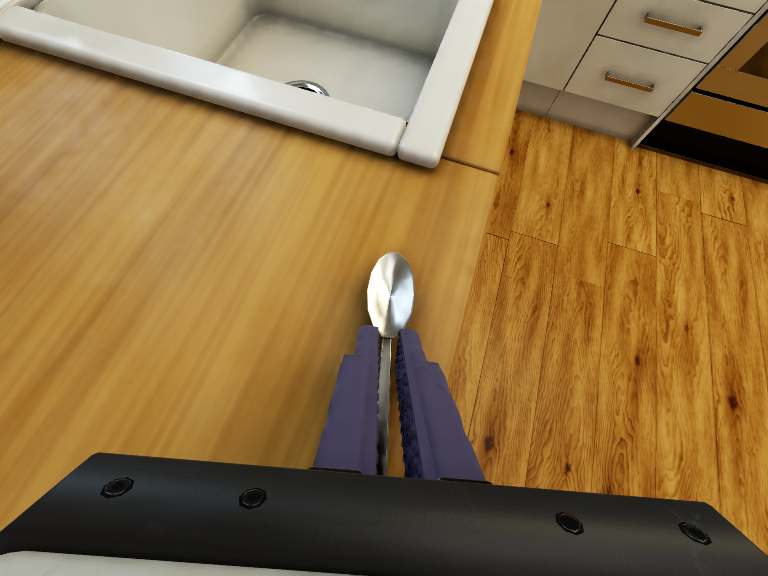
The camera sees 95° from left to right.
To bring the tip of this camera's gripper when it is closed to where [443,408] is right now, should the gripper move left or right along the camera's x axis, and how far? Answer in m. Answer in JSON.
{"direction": "right", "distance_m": 0.019}

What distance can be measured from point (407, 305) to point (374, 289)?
0.076ft

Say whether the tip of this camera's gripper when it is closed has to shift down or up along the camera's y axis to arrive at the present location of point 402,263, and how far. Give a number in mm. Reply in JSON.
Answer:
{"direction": "up", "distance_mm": 50}

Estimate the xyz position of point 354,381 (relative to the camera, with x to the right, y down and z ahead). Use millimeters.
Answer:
(-11, 36, 133)

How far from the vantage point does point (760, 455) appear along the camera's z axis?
1.096 metres

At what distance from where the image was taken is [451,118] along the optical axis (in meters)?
0.293

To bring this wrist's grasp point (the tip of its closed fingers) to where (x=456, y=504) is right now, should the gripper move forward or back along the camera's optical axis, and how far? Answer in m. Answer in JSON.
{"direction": "back", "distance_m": 0.139}

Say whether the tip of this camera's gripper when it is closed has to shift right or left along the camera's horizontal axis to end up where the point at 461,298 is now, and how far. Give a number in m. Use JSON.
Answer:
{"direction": "right", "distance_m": 0.052}

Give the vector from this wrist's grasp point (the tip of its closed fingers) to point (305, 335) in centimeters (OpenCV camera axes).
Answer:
(-5.3, -0.4, 2.1)

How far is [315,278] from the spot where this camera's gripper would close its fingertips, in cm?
7.4

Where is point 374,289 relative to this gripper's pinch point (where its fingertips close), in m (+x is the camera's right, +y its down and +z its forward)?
(-0.008, -0.033, 0.015)

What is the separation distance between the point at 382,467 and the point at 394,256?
0.123 m

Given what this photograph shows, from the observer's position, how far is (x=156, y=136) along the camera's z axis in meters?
0.282

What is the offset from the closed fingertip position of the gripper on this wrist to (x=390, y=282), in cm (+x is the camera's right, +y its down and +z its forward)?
(0.2, -3.8, 2.1)

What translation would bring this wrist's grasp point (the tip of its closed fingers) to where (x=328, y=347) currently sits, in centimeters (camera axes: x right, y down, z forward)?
(-3.7, 0.4, 1.9)

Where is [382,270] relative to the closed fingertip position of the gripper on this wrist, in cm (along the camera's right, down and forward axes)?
(-0.3, -4.6, 2.1)

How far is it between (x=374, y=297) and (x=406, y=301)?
0.020 m

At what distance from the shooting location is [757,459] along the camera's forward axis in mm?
1091

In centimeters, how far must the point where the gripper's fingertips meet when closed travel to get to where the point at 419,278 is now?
6.3

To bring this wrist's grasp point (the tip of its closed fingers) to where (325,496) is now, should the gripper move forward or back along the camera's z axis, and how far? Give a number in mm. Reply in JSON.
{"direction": "back", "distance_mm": 140}
